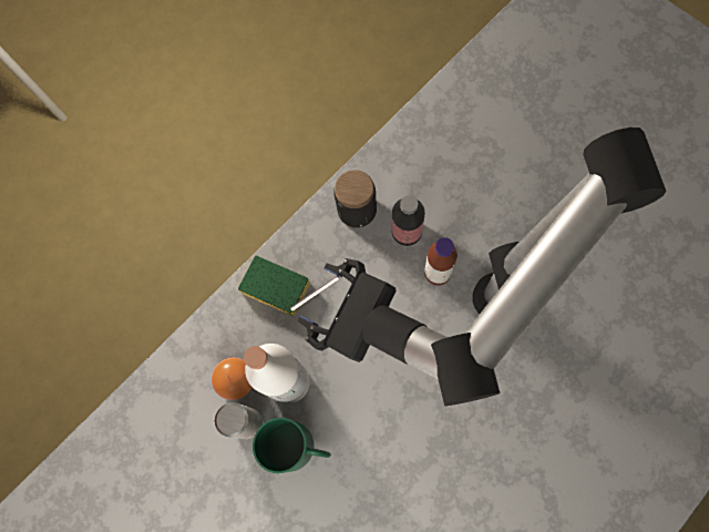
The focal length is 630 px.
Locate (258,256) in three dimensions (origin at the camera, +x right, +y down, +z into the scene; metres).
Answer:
(-0.178, -0.017, 1.181)

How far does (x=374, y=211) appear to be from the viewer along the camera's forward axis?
1196 millimetres

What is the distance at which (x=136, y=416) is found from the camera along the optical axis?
114.1 centimetres

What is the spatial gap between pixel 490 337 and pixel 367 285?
0.19 m

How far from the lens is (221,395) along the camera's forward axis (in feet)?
3.59

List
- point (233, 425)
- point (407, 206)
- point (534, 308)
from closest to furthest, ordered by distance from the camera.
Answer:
point (534, 308), point (233, 425), point (407, 206)

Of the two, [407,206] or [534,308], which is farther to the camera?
[407,206]

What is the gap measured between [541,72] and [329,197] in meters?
0.52

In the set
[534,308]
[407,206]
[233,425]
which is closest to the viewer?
[534,308]

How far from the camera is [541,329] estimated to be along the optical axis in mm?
1146

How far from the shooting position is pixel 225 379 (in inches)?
42.68

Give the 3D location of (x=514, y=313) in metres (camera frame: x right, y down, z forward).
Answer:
(0.174, 0.051, 0.681)

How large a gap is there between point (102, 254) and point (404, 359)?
158.1 centimetres

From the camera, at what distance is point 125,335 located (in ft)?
6.51

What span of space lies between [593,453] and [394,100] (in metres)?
1.44

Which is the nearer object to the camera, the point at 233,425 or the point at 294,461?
the point at 233,425

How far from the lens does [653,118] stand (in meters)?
1.26

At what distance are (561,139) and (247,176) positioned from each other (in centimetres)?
116.0

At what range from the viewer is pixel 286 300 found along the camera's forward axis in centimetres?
115.3

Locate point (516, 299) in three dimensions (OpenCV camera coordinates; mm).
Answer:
(176, 37, 680)

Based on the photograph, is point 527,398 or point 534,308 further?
point 527,398

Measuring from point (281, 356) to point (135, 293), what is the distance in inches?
48.40

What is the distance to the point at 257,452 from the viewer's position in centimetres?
102.7
